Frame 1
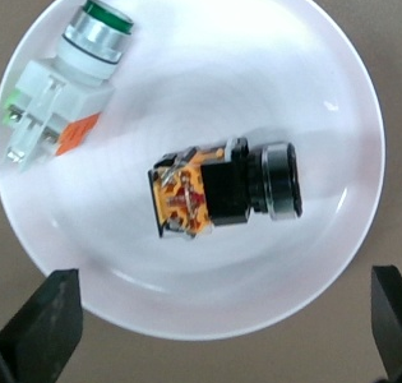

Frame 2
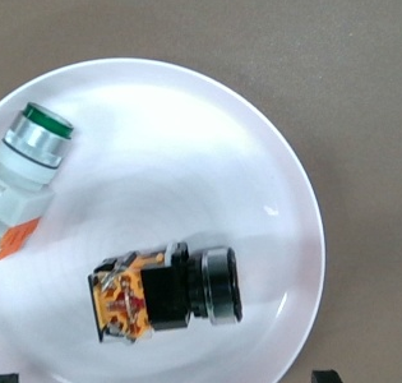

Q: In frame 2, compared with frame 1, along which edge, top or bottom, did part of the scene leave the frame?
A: Bottom.
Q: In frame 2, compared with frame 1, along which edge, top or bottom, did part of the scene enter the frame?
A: Top.
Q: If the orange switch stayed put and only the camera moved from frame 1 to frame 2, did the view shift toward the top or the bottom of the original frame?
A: The top.
